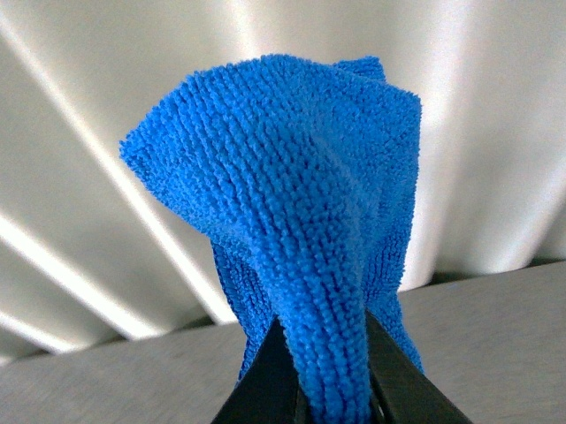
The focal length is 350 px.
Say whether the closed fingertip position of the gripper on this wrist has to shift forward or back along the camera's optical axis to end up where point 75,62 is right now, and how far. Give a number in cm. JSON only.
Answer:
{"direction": "forward", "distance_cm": 15.8}

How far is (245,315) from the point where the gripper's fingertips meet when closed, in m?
0.03

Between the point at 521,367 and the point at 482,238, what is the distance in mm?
185

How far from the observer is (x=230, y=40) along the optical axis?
269mm

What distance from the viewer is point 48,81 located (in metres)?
0.27

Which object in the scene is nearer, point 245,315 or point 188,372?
point 245,315

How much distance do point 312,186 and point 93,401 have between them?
2.076ft

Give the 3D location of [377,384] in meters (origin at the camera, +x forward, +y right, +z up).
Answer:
(0.061, 0.016, -0.029)

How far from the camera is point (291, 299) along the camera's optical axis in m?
0.06

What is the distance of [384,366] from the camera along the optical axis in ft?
0.21

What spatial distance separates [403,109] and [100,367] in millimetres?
643

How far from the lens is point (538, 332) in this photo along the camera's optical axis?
1.679 ft

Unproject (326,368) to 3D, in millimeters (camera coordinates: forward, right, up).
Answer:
(62, 8, -27)

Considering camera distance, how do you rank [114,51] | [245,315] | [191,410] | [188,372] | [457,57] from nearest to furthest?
[245,315], [114,51], [457,57], [191,410], [188,372]

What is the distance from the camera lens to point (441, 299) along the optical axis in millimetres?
568

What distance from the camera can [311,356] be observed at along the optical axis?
0.213ft

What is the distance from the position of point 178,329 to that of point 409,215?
1.817ft

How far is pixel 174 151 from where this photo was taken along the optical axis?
74 mm

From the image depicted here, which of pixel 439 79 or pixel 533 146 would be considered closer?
pixel 439 79

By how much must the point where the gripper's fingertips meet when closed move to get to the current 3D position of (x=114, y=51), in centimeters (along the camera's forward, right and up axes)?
(15.9, -13.4, 14.5)

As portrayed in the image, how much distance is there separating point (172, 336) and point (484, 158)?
0.53 m

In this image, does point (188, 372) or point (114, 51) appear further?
point (188, 372)

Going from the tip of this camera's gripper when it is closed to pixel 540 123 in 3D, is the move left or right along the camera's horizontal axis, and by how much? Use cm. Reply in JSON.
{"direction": "right", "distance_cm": 24.0}

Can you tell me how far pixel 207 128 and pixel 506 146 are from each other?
0.39 m

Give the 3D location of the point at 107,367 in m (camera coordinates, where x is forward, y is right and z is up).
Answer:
(0.574, -0.287, -0.247)

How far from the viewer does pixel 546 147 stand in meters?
0.36

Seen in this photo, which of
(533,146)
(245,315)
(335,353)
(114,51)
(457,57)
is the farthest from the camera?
(533,146)
